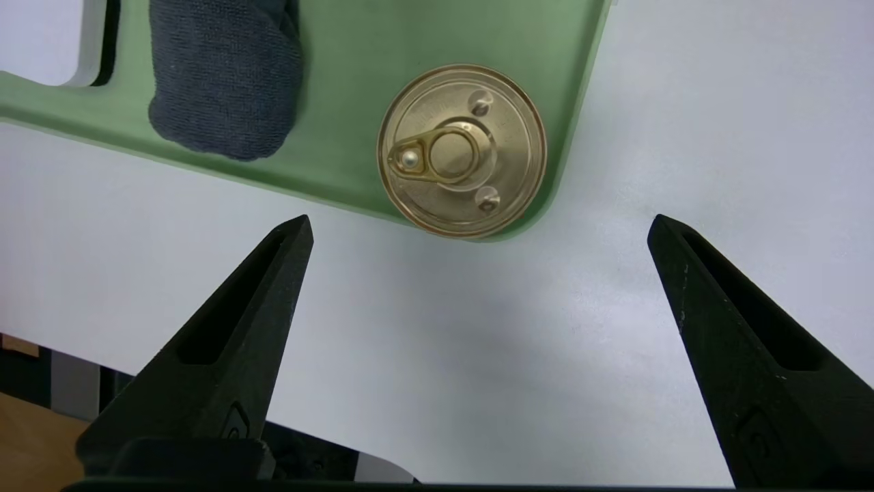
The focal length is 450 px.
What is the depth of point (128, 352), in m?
0.269
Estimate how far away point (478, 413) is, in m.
0.236
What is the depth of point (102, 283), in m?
0.262
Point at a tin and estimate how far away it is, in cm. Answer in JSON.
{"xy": [478, 221], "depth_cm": 18.2}
